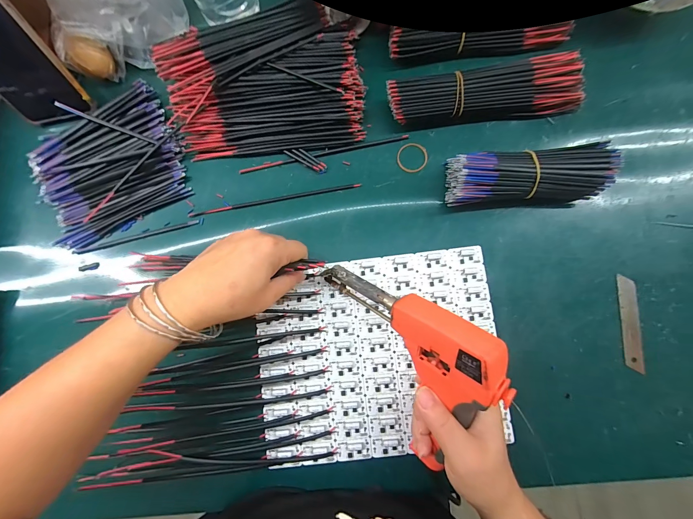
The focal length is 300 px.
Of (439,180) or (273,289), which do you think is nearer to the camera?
(273,289)

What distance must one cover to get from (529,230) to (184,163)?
15.16 inches

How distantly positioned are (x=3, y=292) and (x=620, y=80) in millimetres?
697

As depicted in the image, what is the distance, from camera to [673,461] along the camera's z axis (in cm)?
28.9

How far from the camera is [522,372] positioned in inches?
12.26

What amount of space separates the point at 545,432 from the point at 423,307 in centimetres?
20.3

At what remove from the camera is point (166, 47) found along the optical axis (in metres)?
0.311

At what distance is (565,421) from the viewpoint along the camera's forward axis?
0.980ft

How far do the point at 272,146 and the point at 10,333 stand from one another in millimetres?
336

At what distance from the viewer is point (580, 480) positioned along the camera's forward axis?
0.939 feet

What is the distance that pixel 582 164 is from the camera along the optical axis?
283 mm

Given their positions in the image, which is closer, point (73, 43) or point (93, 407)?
point (93, 407)

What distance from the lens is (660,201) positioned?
0.313 meters

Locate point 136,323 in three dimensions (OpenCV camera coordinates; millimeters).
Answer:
(-141, 43, 204)

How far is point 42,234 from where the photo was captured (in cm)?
33.8

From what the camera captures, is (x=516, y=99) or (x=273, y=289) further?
(x=516, y=99)

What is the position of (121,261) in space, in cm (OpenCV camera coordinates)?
(-25.2, 0.2, 33.9)

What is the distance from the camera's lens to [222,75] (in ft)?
1.036

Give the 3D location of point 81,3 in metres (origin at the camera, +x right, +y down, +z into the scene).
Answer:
(-0.261, -0.252, 0.298)

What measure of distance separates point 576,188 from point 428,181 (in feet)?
0.457

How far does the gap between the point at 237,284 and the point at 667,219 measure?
42.3 centimetres
